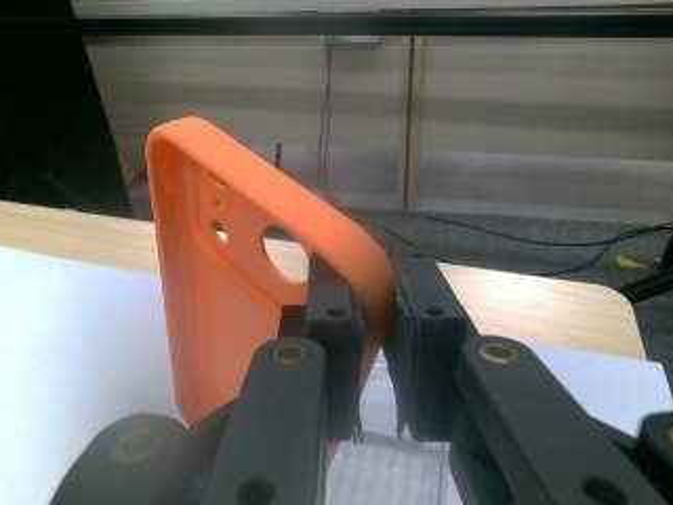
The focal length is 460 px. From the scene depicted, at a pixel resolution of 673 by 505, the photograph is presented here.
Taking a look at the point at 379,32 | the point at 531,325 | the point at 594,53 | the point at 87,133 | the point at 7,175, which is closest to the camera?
the point at 531,325

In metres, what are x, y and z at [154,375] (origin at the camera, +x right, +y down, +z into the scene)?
(-0.143, 0.097, 0.356)

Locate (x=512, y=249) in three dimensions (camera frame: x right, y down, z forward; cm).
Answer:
(58.1, -1.1, 152.9)

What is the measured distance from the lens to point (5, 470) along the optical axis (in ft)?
0.990

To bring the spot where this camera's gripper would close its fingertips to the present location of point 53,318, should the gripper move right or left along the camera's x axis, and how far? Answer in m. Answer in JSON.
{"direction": "left", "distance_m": 0.264}

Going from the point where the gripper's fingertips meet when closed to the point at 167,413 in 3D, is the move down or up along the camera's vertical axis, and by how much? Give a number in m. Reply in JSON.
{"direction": "down", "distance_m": 0.111}

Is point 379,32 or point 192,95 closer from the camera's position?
point 379,32

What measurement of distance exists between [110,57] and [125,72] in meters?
0.064

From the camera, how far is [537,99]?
4.290ft

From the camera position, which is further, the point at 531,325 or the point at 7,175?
the point at 7,175

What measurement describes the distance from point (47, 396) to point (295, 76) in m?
1.249

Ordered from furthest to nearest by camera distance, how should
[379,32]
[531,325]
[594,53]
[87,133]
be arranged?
[87,133] > [594,53] > [379,32] > [531,325]

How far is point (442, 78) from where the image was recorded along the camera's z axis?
4.370ft

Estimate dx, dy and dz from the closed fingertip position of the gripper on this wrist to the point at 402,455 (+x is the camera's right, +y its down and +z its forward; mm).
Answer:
(37, 125, 183)

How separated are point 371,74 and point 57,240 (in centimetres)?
106.3

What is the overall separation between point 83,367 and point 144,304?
0.074 m

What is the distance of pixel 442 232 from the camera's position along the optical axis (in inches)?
63.46

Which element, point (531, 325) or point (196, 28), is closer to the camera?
point (531, 325)

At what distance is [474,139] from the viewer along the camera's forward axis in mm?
1430

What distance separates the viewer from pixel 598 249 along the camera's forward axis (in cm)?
150.0

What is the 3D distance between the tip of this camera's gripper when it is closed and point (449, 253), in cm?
146.8

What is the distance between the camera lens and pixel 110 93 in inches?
63.55

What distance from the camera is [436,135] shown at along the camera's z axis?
4.753 ft

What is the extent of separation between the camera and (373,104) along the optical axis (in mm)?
1414

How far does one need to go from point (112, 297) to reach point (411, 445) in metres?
0.299

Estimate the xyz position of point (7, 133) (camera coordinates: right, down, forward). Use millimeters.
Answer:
(-1026, -371, 1386)

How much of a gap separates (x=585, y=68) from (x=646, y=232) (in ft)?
2.107
